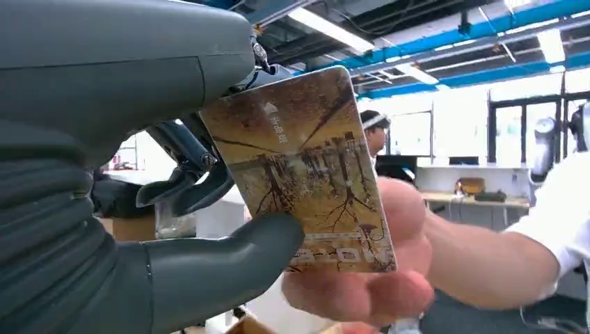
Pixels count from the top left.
Quick one: the surface at (x=503, y=221) or the surface at (x=410, y=162), which is farther out from the camera?
surface at (x=410, y=162)
What's the distance to the surface at (x=439, y=204) from the camera position, in centimeters? Just the number.
213
The surface at (x=426, y=189) — depth, in centimeters? Just the number.
239
What's the straight distance from the surface at (x=410, y=162) over to the surface at (x=503, y=221), in centimeters? Just the number.
79
How far apart, point to point, are the surface at (x=439, y=204) and the surface at (x=426, y=189), in centimeters? Just the number.
27
